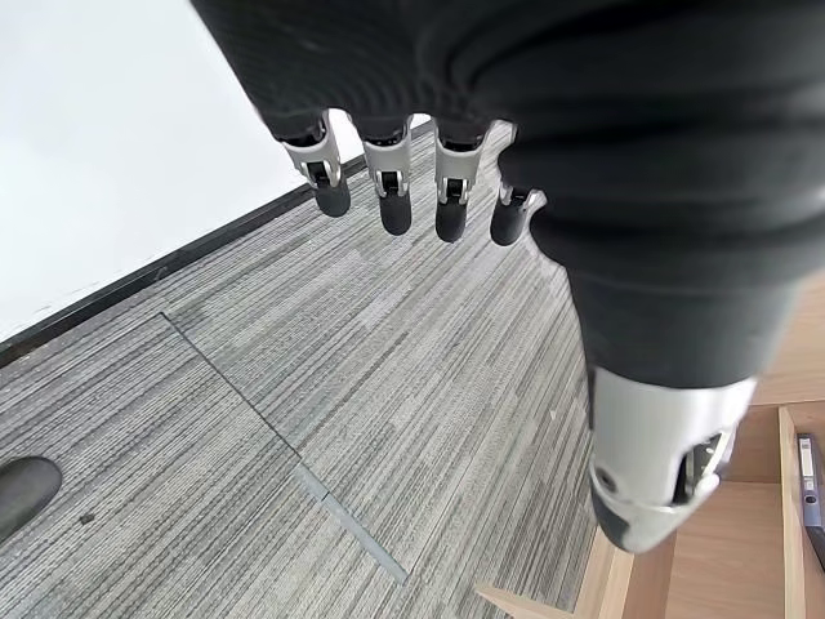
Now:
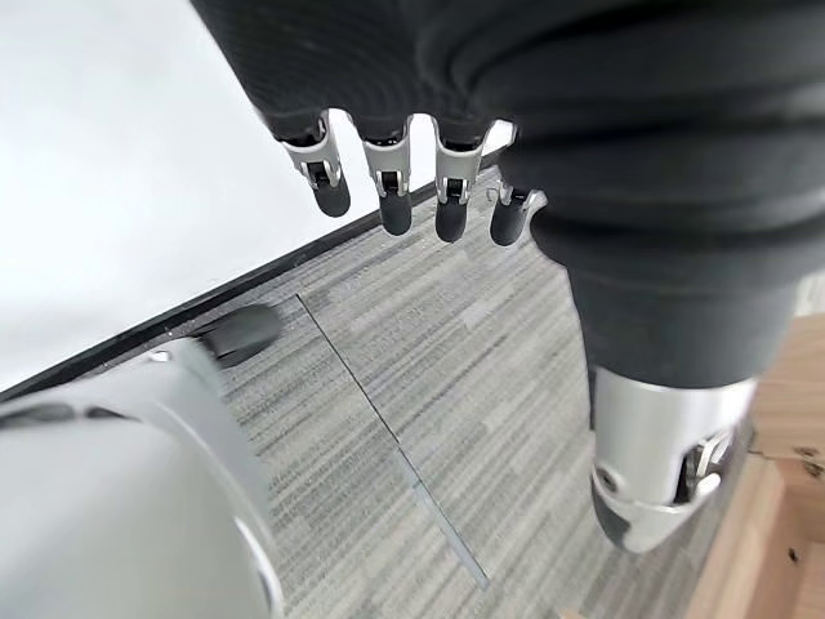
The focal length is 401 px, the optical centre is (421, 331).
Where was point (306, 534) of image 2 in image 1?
[200, 574]
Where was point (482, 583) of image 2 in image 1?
[402, 578]
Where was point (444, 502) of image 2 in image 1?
[356, 508]
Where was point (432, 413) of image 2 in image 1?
[335, 420]
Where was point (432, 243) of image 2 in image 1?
[321, 244]
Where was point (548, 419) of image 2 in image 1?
[453, 407]
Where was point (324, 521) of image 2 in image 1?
[221, 556]
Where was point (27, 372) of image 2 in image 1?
out of view
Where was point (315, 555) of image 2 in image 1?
[215, 594]
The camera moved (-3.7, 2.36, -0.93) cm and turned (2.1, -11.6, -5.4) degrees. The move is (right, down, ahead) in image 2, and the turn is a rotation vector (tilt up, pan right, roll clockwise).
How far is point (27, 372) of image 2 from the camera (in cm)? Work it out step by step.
Same point in image 1: out of view, so can't triangulate
Estimated depth: about 44.9 cm
